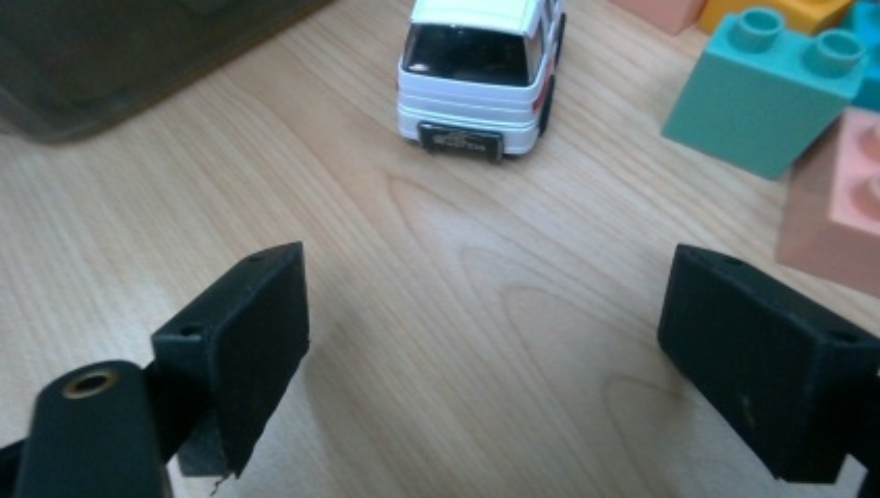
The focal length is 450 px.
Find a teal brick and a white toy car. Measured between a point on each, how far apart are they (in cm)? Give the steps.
Teal brick: at (775, 79), depth ≈ 10.1 cm
White toy car: at (484, 44), depth ≈ 10.5 cm
Difference in the image plane ≈ 6.6 cm
Depth difference = 10.5 − 10.1 = 0.4 cm
Distance = √(difference in the image plane² + depth difference²) = √(6.6² + 0.4²) = 6.6 cm
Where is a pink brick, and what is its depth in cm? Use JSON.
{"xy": [829, 233], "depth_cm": 9.5}
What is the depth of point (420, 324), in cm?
10.6
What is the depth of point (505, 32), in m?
0.100
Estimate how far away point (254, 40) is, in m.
0.162
